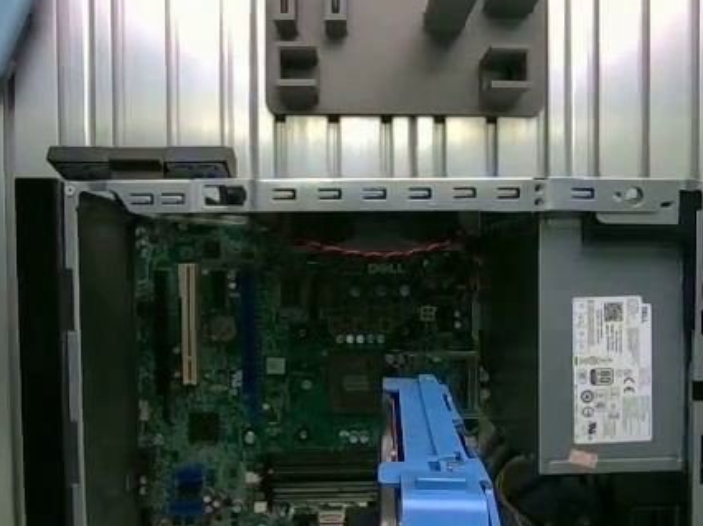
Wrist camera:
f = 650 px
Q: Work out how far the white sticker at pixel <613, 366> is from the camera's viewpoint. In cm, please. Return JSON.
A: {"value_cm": 33.3}
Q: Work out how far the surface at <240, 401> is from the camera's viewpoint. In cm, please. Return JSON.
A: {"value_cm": 47.7}
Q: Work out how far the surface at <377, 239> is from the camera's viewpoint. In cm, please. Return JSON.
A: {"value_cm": 33.2}
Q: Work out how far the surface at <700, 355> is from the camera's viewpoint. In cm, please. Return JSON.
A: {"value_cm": 32.4}
